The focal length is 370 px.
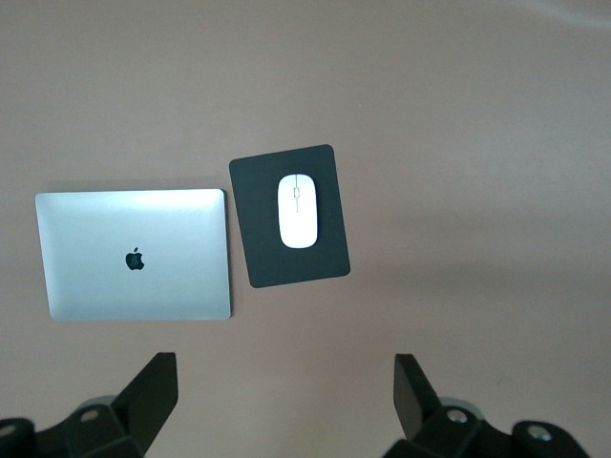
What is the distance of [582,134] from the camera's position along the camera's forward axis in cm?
56.1

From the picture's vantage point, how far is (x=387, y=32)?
0.546m

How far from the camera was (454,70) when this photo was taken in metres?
0.551

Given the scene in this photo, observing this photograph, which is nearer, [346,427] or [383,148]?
[383,148]

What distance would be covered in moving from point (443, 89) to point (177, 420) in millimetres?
696

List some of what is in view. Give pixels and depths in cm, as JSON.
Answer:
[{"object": "closed silver laptop", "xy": [135, 252], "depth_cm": 58.7}]

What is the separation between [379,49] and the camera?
1.802 feet

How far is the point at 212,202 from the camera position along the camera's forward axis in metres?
0.572

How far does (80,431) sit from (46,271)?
61.8 cm

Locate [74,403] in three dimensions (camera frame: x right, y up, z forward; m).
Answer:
(-0.403, -0.293, 0.632)

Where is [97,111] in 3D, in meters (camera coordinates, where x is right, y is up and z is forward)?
(-0.326, 0.189, 0.568)

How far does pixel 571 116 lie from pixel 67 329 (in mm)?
875

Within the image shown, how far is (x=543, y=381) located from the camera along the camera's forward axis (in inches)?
24.14

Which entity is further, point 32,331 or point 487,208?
point 32,331

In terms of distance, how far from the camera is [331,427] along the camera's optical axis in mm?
630

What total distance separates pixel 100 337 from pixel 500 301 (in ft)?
2.177

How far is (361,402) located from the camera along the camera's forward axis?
62.3 centimetres

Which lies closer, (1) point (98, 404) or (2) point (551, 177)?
(1) point (98, 404)
